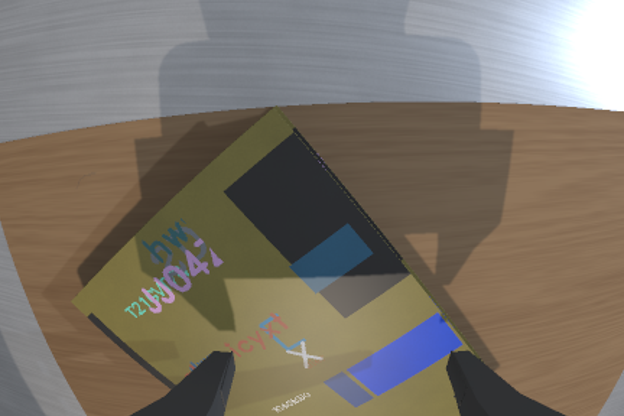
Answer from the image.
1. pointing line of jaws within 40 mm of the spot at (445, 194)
No.
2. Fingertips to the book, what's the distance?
~33 mm.
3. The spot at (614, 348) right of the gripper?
Yes.
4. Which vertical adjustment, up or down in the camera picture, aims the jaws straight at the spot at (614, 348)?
Down.
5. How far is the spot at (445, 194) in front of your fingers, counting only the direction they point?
~32 mm.
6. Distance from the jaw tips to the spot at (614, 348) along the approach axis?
~35 mm.
